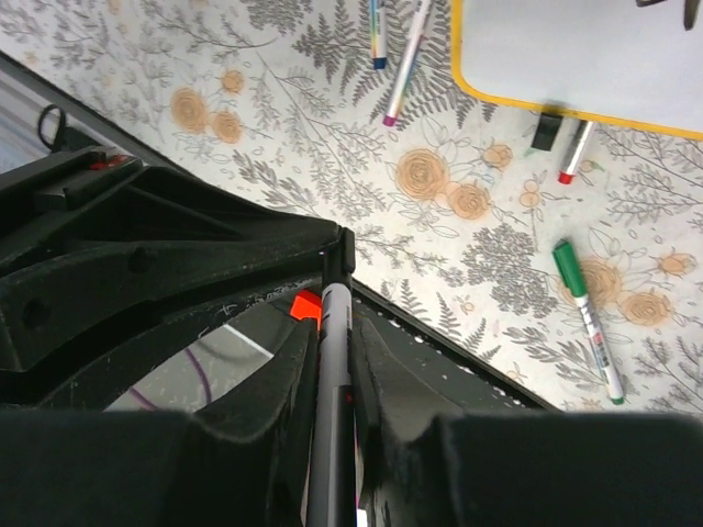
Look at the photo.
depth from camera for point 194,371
22.4 in.
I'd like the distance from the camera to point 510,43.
10.0 in.
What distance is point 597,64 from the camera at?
9.7 in.
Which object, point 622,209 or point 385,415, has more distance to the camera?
Point 622,209.
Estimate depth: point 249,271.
6.5 in.
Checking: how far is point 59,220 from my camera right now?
5.3 in.
